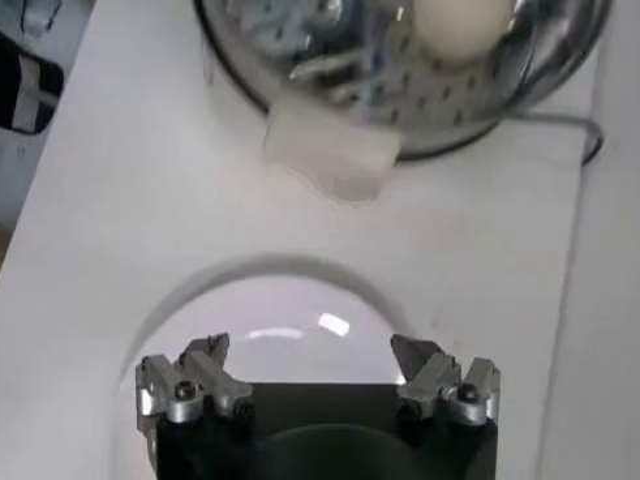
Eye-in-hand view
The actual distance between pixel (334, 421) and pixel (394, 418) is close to 0.9 in.
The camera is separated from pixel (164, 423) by 5.5 in.
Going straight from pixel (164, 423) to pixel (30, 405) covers 13.1 in.
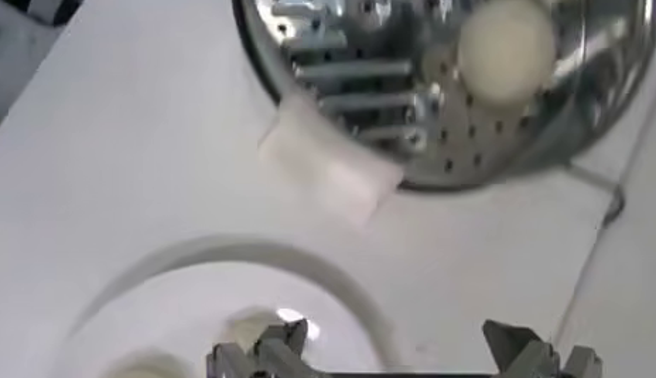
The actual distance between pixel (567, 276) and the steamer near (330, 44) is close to 15.1 in.
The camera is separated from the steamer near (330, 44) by 13.7 in.
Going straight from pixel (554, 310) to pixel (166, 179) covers 17.4 in.
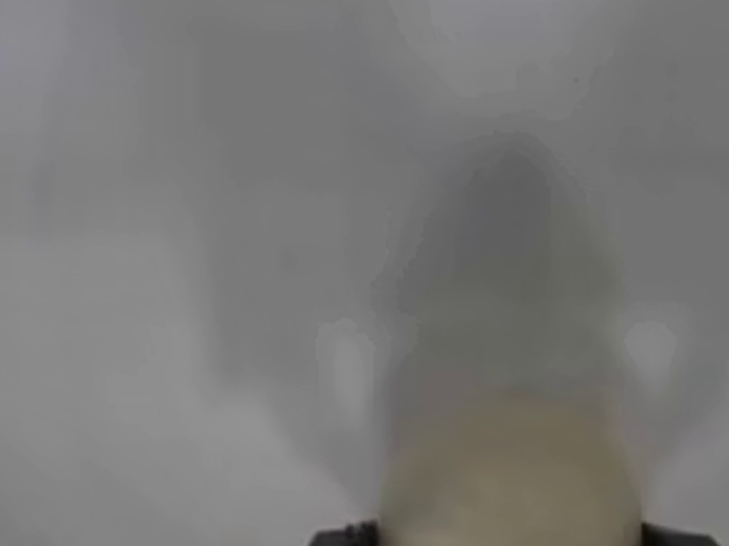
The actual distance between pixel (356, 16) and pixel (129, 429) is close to 5.3 in.
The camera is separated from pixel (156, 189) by 9.6 in.
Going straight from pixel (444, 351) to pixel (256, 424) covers 2.3 in.
